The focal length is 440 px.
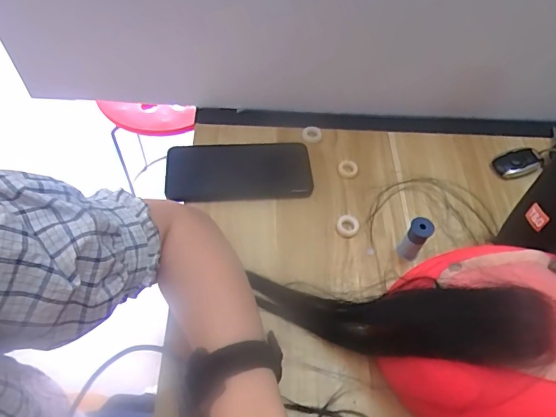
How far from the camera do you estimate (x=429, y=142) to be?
54.9 cm

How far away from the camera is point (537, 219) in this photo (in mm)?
374

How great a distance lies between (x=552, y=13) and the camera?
17.62 inches

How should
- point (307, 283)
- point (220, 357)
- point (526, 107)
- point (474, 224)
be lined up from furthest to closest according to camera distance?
point (526, 107) > point (474, 224) > point (307, 283) > point (220, 357)

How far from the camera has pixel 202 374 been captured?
29.5 centimetres

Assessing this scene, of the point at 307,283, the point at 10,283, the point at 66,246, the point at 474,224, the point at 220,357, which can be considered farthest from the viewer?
the point at 474,224

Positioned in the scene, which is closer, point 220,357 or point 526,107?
point 220,357

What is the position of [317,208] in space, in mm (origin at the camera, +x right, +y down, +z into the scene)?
(44, 0, 482)

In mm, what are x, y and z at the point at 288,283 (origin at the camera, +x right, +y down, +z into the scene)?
(11, 74, 428)

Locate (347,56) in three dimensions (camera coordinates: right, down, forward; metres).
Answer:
(0.071, -0.156, 0.445)

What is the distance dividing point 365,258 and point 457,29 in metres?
0.250

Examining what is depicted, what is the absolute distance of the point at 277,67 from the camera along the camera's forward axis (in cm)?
46.2

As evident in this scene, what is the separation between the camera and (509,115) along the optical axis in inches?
22.56

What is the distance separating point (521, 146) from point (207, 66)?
385 mm

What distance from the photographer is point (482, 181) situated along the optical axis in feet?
1.698

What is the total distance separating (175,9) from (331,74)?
0.186 meters

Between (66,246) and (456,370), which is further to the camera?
(456,370)

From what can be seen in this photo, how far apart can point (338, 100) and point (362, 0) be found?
0.603 feet

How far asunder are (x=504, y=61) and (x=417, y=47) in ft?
0.406

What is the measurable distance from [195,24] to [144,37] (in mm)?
70

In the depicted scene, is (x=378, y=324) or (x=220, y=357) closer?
(x=220, y=357)

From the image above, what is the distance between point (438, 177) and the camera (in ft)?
1.694

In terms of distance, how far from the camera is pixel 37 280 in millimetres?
246
